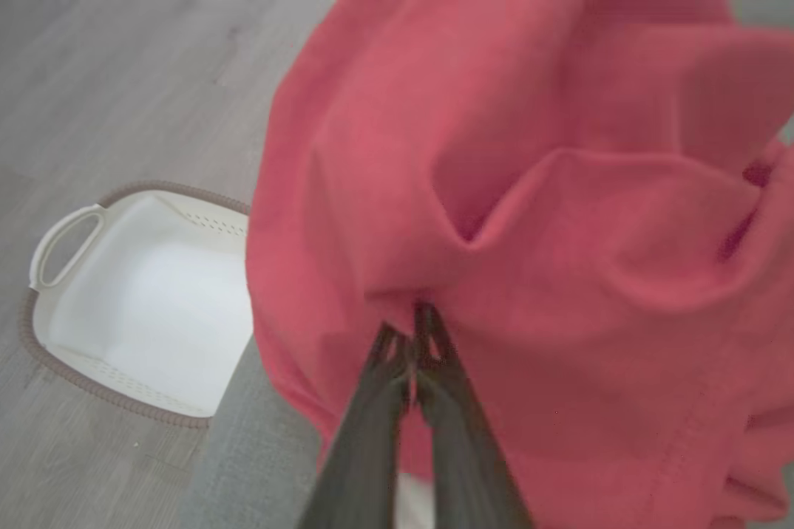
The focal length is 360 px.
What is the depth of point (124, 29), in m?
0.78
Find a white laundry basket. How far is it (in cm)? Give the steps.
Location: (136, 323)
Edge pixels: (112, 402), (174, 184)
Size in pixels = √((174 − 112)² + (402 − 184)²) = 227 px
Real size ≈ 25.5 cm
Distance from the camera = focal length × real size ÷ size in pixels = 360 × 25.5 ÷ 227 = 40.4 cm
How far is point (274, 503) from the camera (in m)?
0.15
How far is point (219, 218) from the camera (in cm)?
45.1
